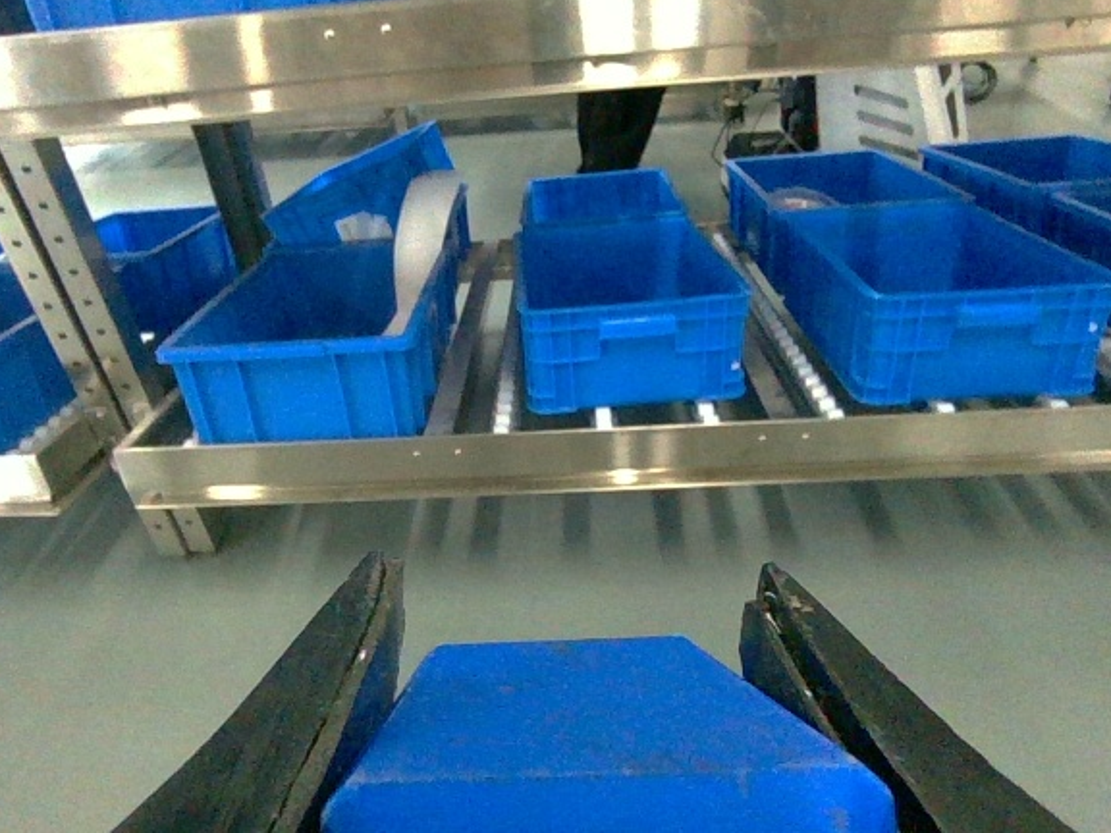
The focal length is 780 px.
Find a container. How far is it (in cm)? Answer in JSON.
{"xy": [649, 346], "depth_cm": 109.0}
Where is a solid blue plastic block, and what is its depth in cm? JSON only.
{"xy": [581, 735], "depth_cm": 7.3}
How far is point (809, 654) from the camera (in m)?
0.078
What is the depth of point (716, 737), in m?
0.071
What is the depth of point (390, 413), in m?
1.075
